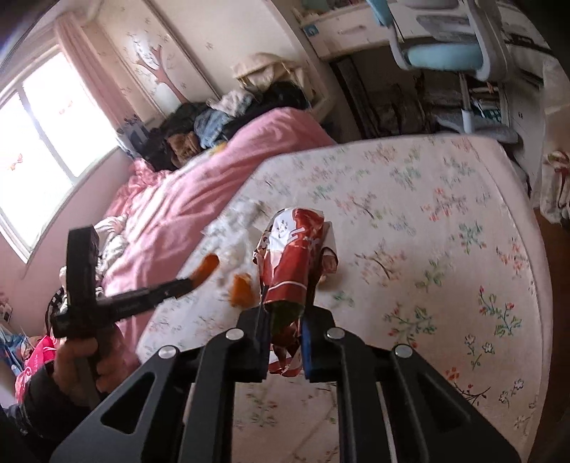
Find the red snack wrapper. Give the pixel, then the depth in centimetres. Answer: [294, 256], 10cm
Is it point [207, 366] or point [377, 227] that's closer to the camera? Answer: It's point [207, 366].
